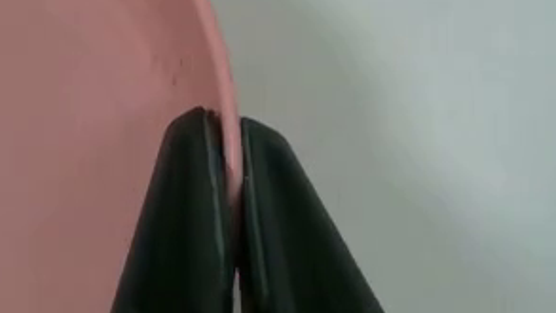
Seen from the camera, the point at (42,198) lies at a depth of 0.15 m.
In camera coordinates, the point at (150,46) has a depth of 0.14 m.
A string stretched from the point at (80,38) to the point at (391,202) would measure 0.11 m.
